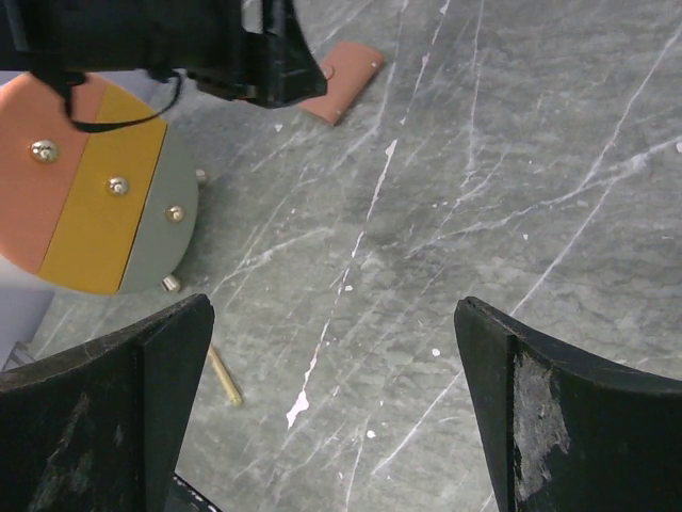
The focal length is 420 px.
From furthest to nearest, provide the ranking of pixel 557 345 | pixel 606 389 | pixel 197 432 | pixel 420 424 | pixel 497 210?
1. pixel 197 432
2. pixel 497 210
3. pixel 420 424
4. pixel 557 345
5. pixel 606 389

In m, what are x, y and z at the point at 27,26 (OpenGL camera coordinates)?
(-0.176, 0.124, -0.227)

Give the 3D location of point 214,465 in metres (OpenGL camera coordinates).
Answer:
(-0.142, -0.225, -0.440)

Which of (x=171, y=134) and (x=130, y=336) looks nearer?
(x=130, y=336)

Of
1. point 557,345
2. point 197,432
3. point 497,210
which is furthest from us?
point 197,432

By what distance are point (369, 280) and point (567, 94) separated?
0.865 ft

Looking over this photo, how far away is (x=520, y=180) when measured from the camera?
0.39 metres

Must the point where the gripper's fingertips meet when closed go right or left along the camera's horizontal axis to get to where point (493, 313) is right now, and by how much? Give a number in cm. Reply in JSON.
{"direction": "right", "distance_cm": 4.5}

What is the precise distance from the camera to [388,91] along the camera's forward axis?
1.643 feet

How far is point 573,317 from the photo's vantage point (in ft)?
1.11

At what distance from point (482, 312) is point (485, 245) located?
11.11 inches

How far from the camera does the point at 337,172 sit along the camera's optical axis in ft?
1.62

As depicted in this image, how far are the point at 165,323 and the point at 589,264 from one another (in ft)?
1.11

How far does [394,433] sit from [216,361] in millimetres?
223

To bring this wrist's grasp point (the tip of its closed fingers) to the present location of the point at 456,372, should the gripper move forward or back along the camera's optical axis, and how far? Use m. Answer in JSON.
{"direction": "forward", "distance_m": 0.214}

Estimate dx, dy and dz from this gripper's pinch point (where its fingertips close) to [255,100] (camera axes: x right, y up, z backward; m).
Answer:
(-0.069, 0.133, -0.169)

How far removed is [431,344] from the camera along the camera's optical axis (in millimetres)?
381

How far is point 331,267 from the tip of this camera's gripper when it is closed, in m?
0.31

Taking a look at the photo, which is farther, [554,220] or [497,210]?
[497,210]

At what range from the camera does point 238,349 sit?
0.47 meters

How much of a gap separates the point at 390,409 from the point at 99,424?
32.7 centimetres

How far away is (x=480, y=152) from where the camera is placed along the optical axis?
42.2cm

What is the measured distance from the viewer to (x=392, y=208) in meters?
0.45

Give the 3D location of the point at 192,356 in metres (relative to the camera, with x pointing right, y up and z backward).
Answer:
(-0.049, -0.033, -0.131)

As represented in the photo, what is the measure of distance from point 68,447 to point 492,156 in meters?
0.41

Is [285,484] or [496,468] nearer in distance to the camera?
[496,468]

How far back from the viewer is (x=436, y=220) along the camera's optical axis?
418 millimetres
